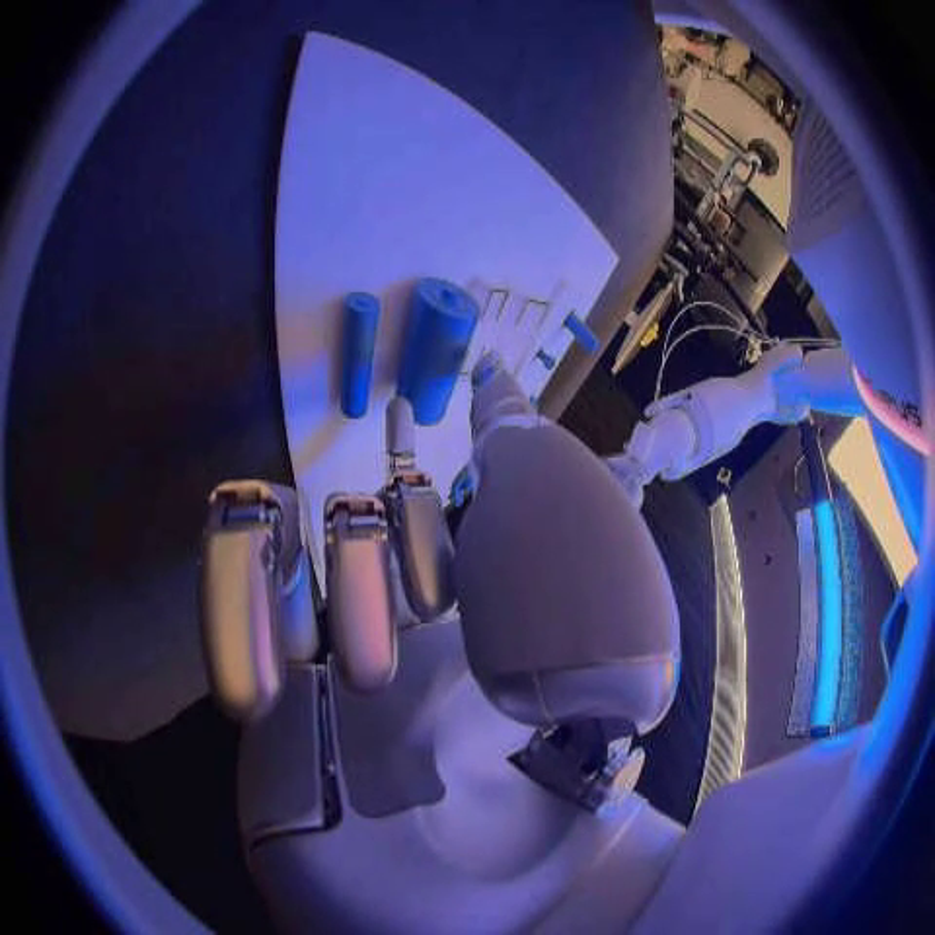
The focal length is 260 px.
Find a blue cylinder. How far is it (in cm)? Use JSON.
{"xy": [443, 316], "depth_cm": 10.8}
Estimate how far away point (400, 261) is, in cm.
10.3
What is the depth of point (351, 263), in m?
0.088
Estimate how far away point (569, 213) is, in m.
0.155
